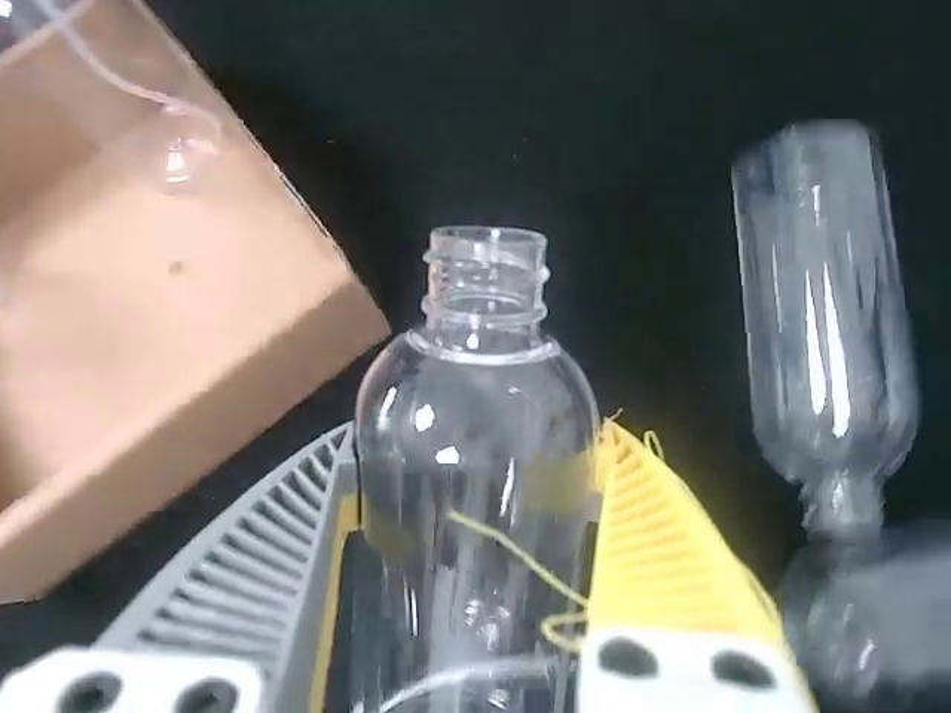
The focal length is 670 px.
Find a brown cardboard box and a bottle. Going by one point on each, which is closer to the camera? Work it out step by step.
Brown cardboard box: at (170, 318), depth ≈ 34.8 cm
Bottle: at (477, 412), depth ≈ 10.9 cm
Comparison: 10.9 < 34.8
Answer: bottle
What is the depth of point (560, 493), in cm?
11.3
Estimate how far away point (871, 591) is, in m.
0.206
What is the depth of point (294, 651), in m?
0.082
